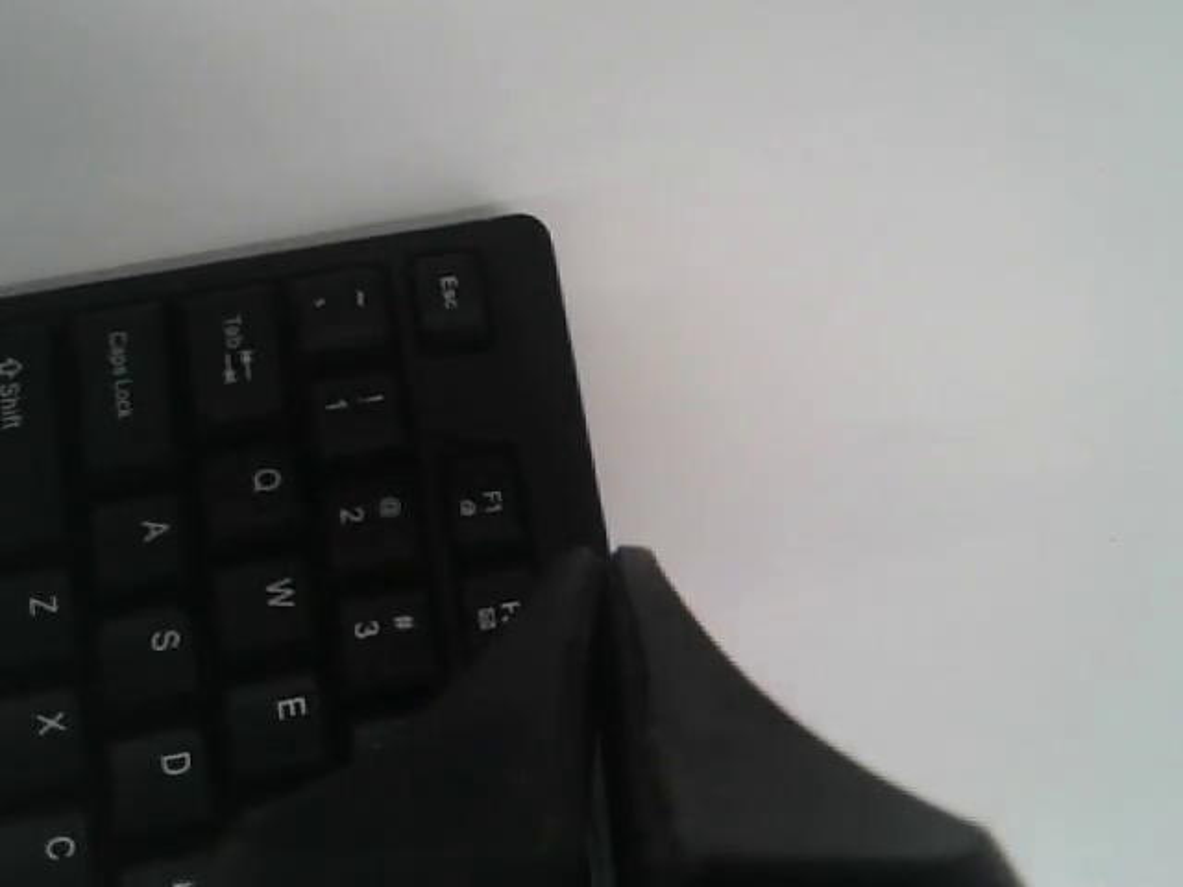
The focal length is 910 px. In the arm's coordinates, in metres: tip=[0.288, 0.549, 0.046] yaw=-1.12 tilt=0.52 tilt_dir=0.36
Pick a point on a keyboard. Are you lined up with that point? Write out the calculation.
Keyboard: pixel (292, 472)
Going straight down, the gripper lands at: (577, 629)
Error right in the picture ≈ -0.050 m
Error up in the picture ≈ 0.027 m
Picture right, in the arm's axes = (cos(yaw), sin(yaw)) = (cos(-1.12), sin(-1.12)) = (0.436, -0.900)
Picture up, in the arm's axes = (-sin(yaw), cos(yaw)) = (0.900, 0.436)
Move = error right · picture right + error up · picture up = -0.050 · (0.436, -0.900) + 0.027 · (0.900, 0.436) = (0.002, 0.057) m
Target = tip + move = (0.288, 0.549) + (0.002, 0.057) = (0.290, 0.606) m
Length of the move = √(0.002² + 0.057²) = 0.057 m
Lined up (within 0.02 m)? 0.057 ≥ 0.02, so no
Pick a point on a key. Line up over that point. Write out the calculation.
Key: pixel (30, 481)
Going straight down, the gripper lands at: (577, 629)
Error right in the picture ≈ -0.094 m
Error up in the picture ≈ 0.024 m
Picture right, in the arm's axes = (cos(yaw), sin(yaw)) = (cos(-1.12), sin(-1.12)) = (0.436, -0.900)
Picture up, in the arm's axes = (-sin(yaw), cos(yaw)) = (0.900, 0.436)
Move = error right · picture right + error up · picture up = -0.094 · (0.436, -0.900) + 0.024 · (0.900, 0.436) = (-0.019, 0.095) m
Target = tip + move = (0.288, 0.549) + (-0.019, 0.095) = (0.269, 0.644) m
Length of the move = √((-0.019)² + 0.095²) = 0.097 m
Lined up before the move (within 0.02 m)? 0.097 ≥ 0.02, so no
